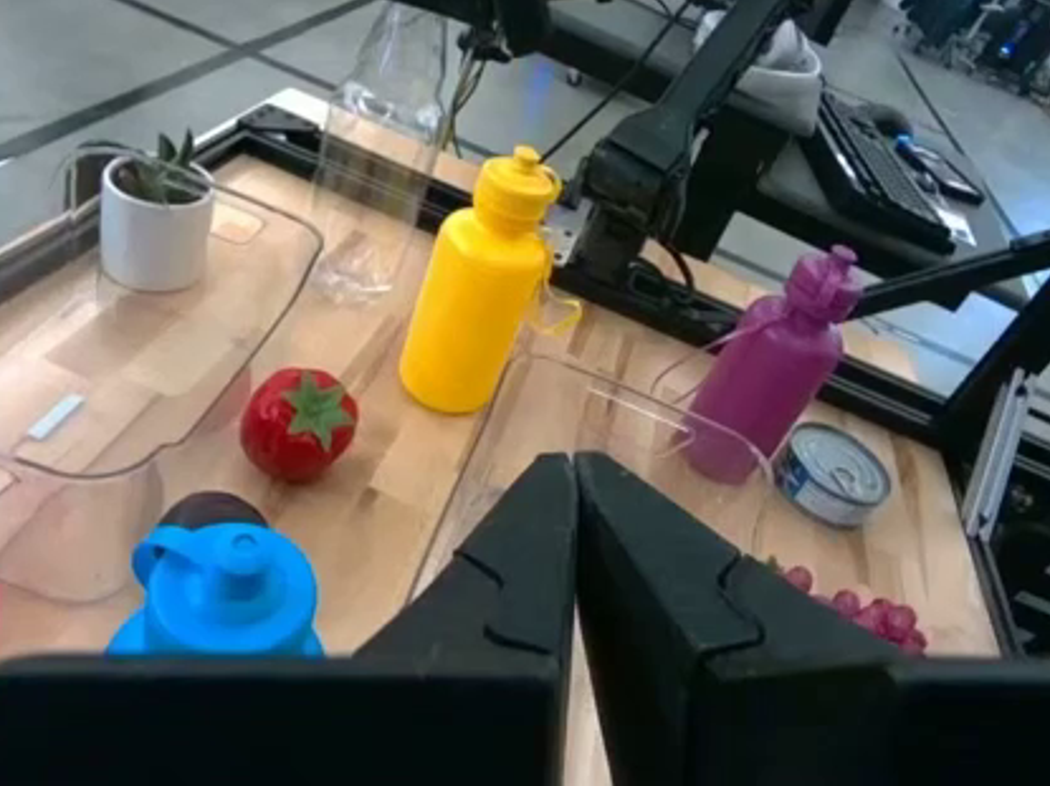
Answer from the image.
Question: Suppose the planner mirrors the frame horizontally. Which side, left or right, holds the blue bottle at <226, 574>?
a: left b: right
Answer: b: right

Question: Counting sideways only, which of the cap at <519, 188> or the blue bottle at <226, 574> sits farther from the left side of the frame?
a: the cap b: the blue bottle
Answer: a: the cap

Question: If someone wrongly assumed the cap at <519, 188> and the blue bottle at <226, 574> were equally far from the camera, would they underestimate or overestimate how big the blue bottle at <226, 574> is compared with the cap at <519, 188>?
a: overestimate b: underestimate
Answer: a: overestimate

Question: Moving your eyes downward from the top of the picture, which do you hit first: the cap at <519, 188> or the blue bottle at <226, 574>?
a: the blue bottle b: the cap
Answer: b: the cap

